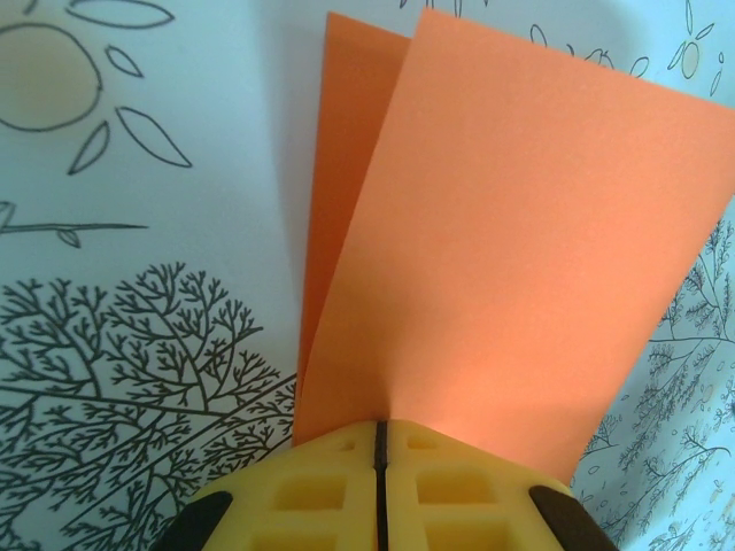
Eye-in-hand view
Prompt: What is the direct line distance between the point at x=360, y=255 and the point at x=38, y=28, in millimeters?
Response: 52 mm

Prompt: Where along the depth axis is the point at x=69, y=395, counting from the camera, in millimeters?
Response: 61 mm

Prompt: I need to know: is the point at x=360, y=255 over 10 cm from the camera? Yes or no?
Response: no

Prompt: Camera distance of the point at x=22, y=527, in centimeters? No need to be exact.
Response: 6 cm

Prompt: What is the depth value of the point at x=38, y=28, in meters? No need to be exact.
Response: 0.05 m

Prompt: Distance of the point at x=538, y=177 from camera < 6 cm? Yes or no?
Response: no

